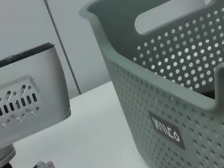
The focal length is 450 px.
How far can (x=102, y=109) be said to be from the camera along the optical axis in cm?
69.1

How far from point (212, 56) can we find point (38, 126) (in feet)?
1.18

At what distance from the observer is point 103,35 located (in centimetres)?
44.1

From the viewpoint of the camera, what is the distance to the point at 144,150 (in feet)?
1.61

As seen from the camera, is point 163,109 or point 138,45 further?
point 138,45

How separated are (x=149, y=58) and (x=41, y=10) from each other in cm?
26.6

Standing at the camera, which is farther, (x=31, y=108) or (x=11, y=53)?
(x=11, y=53)

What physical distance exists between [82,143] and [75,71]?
0.21 metres

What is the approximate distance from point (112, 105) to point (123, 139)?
0.364 ft

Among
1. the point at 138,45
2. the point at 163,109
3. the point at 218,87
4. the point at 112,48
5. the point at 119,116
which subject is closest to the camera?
the point at 218,87

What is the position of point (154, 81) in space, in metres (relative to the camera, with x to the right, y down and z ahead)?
(0.032, -0.002, 0.347)

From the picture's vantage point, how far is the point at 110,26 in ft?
1.70

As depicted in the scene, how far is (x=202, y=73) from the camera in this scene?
0.59m

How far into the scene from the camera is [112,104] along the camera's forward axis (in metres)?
0.70

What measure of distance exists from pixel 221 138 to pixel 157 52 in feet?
0.88

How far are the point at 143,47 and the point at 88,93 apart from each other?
9.55 inches

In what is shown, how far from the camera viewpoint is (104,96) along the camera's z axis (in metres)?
0.73

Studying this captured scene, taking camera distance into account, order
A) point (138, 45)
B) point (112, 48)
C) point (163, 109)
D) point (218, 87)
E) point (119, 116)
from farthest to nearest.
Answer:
point (119, 116) > point (138, 45) > point (112, 48) > point (163, 109) > point (218, 87)

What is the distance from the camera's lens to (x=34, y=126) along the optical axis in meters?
0.28

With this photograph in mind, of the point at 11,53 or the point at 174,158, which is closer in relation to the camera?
the point at 174,158

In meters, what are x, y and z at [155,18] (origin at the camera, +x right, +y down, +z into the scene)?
(0.081, -0.122, 0.833)

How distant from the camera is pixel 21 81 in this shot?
274mm

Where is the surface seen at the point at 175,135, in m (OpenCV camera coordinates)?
(0.051, 0.042, 0.368)
